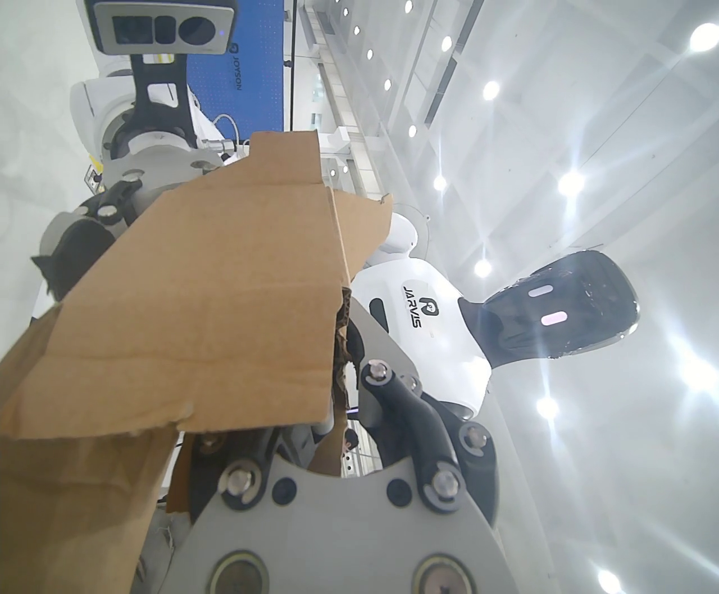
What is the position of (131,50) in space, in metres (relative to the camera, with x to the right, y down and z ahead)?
(-0.103, -0.121, 0.116)

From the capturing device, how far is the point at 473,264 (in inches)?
181.31

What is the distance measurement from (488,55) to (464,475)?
5671 mm

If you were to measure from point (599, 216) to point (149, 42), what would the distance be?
4.419 meters

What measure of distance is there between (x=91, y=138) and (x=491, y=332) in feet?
1.962

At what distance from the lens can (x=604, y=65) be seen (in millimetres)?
2646

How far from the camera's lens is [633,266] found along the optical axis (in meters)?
2.818

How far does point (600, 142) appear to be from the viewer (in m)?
2.880

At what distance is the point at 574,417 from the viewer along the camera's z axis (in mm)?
3248

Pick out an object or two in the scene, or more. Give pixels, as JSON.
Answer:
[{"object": "carton", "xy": [213, 292]}]

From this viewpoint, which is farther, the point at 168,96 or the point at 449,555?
the point at 168,96

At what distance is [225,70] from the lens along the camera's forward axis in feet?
7.606

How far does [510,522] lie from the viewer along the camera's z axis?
378.0cm

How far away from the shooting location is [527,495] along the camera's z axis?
12.085 feet

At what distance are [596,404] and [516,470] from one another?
1.616 m

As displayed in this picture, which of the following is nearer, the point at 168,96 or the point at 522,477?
the point at 168,96

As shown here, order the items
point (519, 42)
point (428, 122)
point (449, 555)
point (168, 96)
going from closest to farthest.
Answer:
point (449, 555) < point (168, 96) < point (519, 42) < point (428, 122)

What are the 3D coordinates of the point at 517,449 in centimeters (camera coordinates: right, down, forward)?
(267.0, 226.9, 397.2)
